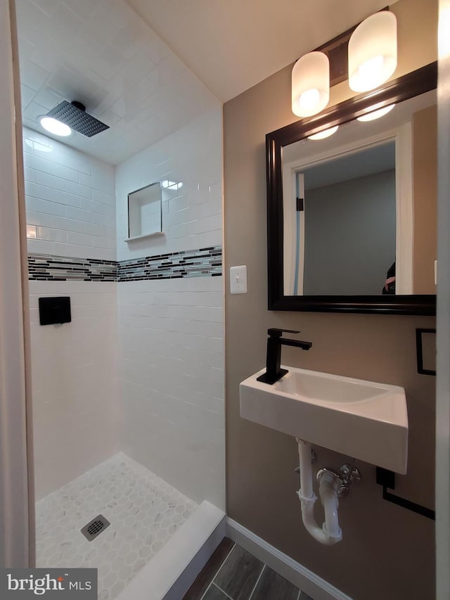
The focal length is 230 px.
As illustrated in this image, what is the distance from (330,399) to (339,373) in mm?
107

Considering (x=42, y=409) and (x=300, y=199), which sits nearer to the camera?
(x=300, y=199)

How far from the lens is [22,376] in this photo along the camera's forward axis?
1.62ft

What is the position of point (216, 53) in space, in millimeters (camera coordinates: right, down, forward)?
(-36, -1019, 943)

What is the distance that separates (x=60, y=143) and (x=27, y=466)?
1.78 meters

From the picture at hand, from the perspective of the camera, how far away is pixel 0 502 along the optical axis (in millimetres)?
462

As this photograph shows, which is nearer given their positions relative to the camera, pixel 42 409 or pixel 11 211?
pixel 11 211

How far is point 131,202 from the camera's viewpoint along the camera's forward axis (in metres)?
1.66

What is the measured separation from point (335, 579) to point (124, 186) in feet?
7.98

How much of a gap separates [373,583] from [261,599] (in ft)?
1.51

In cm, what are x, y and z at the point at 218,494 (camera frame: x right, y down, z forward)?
(-4, 108, 126)

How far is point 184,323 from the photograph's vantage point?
53.9 inches

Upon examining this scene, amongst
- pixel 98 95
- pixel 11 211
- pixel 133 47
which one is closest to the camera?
pixel 11 211

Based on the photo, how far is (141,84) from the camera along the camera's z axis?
1059mm

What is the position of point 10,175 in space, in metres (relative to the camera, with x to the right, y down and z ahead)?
(-0.43, -0.25, 0.46)

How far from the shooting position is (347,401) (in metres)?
0.85

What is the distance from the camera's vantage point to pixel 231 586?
100 centimetres

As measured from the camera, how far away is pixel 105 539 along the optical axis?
119cm

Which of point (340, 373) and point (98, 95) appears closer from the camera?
point (340, 373)

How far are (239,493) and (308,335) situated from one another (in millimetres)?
932

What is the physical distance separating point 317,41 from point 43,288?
1.83 m

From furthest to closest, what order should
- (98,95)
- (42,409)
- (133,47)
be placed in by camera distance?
(42,409) → (98,95) → (133,47)

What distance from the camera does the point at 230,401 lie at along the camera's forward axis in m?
1.21
